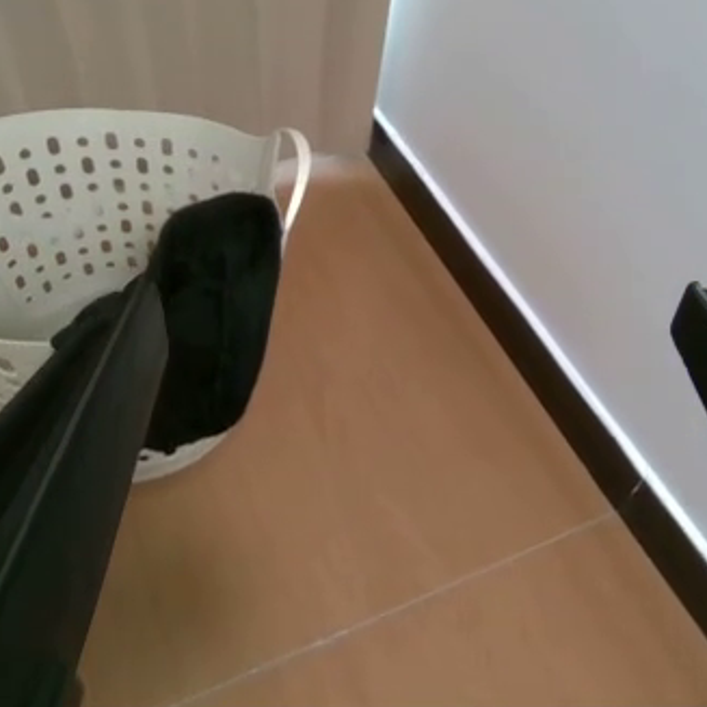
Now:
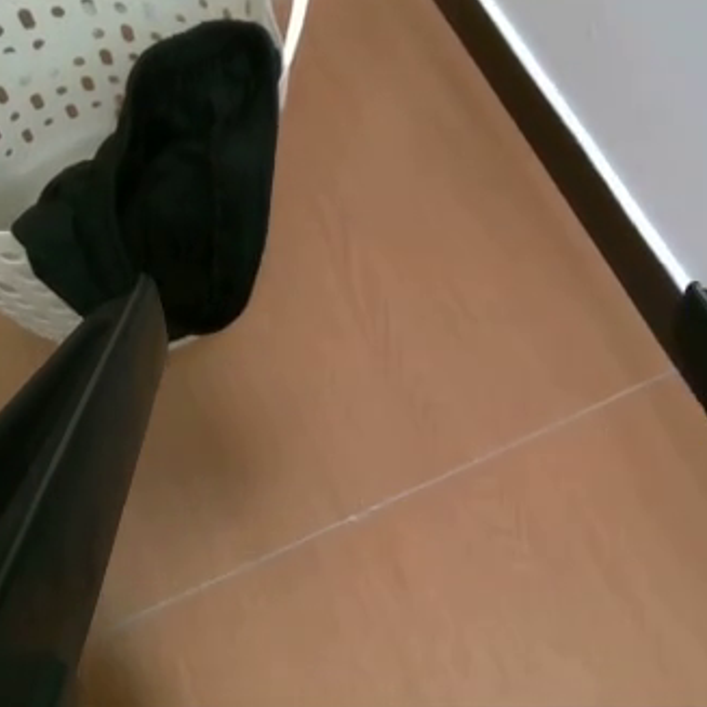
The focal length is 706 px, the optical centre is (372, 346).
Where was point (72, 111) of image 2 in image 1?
[88, 269]
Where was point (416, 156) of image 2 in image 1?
[384, 323]
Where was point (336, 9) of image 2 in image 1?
[321, 206]
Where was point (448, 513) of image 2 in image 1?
[410, 641]
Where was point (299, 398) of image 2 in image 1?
[272, 529]
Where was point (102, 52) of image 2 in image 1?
[123, 222]
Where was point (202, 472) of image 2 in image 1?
[176, 595]
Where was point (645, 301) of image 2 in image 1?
[587, 454]
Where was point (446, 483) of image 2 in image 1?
[408, 612]
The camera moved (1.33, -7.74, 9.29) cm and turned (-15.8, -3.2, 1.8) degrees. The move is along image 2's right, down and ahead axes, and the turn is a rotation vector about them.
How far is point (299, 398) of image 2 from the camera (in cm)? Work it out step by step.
In image 1: (272, 529)
Lens distortion: small
With the camera's turn undone = (272, 529) rotated by (15.8, 3.2, -1.8) degrees = (317, 332)
Shift in y = 332 - 398 = -66 px
Pixels from centre = 332 - 346 = -14 px
Depth = (focal length * move down - pixels from centre * move ahead) / shift = (706 * (-7.74) - (-14) * 9.29) / (-66) = (-5464.44 - (-130.06)) / (-66) = -5334.38 / (-66) = 80.8 cm
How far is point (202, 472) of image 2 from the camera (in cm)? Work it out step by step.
In image 1: (176, 595)
Lens distortion: small
With the camera's turn undone = (176, 595) rotated by (15.8, 3.2, -1.8) degrees = (232, 394)
Shift in y = 394 - 472 = -78 px
Pixels from centre = 394 - 346 = 48 px
Depth = (focal length * move down - pixels from centre * move ahead) / shift = (706 * (-7.74) - 48 * 9.29) / (-78) = (-5464.44 - 445.92) / (-78) = -5910.36 / (-78) = 75.8 cm
